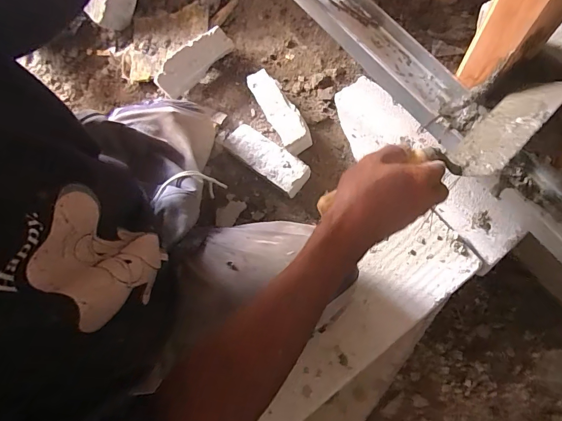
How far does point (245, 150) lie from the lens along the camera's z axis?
32.19 inches

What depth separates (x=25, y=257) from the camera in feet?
0.875

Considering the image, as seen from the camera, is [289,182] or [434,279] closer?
[434,279]

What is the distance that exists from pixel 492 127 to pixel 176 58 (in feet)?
2.249

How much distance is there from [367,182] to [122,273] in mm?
214

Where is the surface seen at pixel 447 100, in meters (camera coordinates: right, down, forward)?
(0.229, -0.152, 0.491)

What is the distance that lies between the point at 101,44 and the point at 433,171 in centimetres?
94.9

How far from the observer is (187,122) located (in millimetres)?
707

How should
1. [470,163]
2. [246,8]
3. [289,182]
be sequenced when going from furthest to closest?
[246,8], [289,182], [470,163]

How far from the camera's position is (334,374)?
0.588 m

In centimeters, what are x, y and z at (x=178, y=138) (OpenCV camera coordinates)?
(-16.6, -12.2, 65.6)

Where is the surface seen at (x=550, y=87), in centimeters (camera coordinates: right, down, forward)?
(28.9, -13.2, 36.9)

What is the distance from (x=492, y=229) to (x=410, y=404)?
357mm

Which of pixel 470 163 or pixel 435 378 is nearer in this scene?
pixel 470 163

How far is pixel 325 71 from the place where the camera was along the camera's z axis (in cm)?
86.1

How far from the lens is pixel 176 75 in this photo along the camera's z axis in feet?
2.747

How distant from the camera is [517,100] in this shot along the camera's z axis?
1.309 ft

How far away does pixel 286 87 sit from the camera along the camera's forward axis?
87.7cm

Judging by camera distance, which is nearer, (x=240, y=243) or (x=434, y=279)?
(x=240, y=243)

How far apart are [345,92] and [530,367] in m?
0.593

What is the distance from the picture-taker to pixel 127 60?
96.2cm

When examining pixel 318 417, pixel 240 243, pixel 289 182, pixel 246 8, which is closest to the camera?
pixel 240 243

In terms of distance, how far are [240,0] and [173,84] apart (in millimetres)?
296
